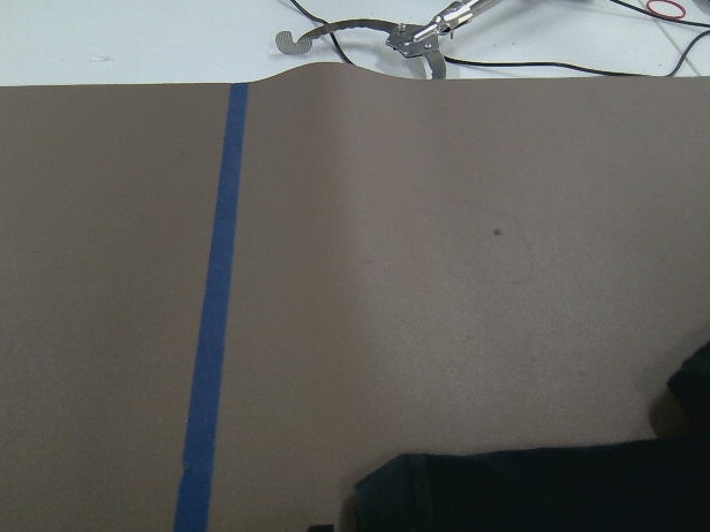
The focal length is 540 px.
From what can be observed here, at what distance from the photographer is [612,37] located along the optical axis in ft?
1.80

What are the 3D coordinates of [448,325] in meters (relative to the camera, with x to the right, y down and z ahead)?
(0.037, 0.023, 0.210)

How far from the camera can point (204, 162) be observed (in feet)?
0.86

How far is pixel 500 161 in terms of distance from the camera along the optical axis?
0.883 ft

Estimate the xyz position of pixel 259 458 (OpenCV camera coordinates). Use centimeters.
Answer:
(-3.1, 6.4, 17.6)

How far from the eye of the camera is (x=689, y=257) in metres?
0.23

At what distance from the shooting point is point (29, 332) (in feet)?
0.67

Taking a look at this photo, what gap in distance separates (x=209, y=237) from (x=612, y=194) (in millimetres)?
190

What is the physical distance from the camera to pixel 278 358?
0.653 feet

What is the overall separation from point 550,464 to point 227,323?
126mm

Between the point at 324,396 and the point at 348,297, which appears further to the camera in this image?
the point at 348,297

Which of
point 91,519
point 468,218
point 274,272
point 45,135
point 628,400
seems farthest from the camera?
point 45,135

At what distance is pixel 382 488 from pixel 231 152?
6.90 inches

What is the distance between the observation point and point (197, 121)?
0.923 ft

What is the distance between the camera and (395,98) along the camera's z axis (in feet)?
0.97

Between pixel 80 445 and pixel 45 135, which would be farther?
pixel 45 135

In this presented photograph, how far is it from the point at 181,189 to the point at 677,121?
10.40 inches

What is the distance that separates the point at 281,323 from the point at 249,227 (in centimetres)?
5.2

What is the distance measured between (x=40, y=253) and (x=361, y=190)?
0.14 meters

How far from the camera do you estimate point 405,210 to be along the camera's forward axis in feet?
0.81

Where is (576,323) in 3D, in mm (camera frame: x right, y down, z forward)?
(88, 23, 213)

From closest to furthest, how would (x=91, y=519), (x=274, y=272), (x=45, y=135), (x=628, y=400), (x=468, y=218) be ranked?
(x=91, y=519), (x=628, y=400), (x=274, y=272), (x=468, y=218), (x=45, y=135)
